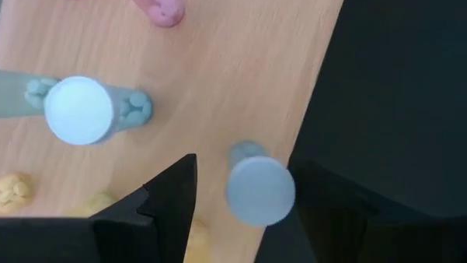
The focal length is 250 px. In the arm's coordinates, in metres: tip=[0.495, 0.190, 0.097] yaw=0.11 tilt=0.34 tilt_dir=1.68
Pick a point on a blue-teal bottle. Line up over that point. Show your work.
Blue-teal bottle: pixel (259, 187)
Where the gripper would land: (243, 169)
Gap right in the picture ≈ 0.003 m
Gap up in the picture ≈ -0.001 m
Picture right, in the arm's axes = (cos(yaw), sin(yaw)) = (cos(0.11), sin(0.11)) = (0.994, 0.110)
Picture up, in the arm's axes = (-sin(yaw), cos(yaw)) = (-0.110, 0.994)
Move = gap right × picture right + gap up × picture up = 0.003 × (0.994, 0.110) + (-0.001) × (-0.110, 0.994) = (0.003, -0.001) m
Goal = tip + move = (0.495, 0.190) + (0.003, -0.001) = (0.498, 0.189) m
Length of the move = √(0.003² + (-0.001)²) = 0.003 m
Lined up before moving (within 0.02 m)? 0.003 < 0.02, so yes
